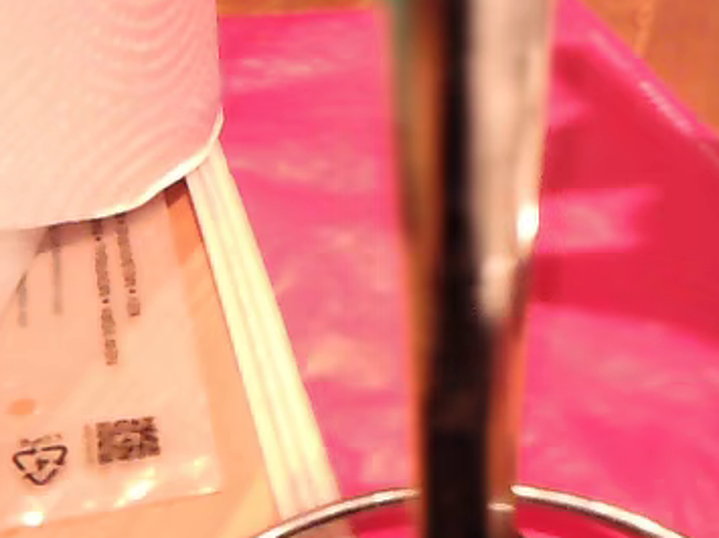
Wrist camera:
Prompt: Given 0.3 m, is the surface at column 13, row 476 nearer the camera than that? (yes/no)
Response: yes

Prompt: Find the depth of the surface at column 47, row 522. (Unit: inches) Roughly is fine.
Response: It's roughly 7 in from the lens.

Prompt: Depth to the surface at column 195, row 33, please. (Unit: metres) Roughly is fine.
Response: Its depth is about 0.26 m.

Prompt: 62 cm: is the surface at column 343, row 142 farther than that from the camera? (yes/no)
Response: no

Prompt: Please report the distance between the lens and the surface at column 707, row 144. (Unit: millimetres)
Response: 295 mm from the camera.

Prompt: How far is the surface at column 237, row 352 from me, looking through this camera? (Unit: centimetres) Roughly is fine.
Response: Around 21 cm.

